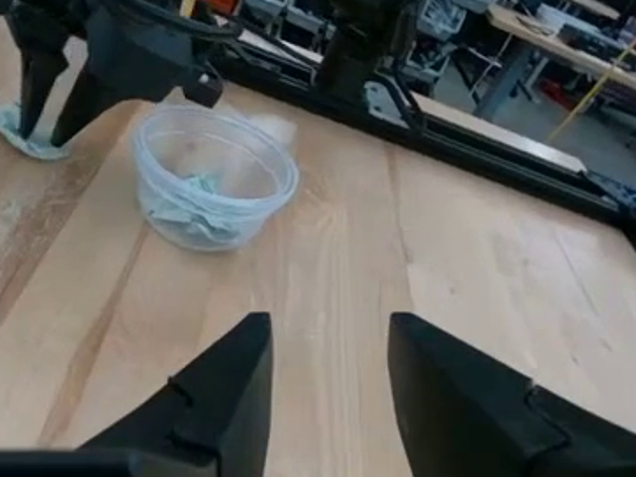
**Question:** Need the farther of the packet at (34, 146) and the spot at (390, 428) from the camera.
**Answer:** the packet at (34, 146)

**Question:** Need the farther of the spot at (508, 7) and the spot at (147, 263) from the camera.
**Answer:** the spot at (508, 7)

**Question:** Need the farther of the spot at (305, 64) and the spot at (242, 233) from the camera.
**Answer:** the spot at (305, 64)

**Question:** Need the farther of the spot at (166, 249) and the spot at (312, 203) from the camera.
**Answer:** the spot at (312, 203)

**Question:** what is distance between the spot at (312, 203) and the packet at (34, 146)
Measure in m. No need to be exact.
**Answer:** 0.21 metres

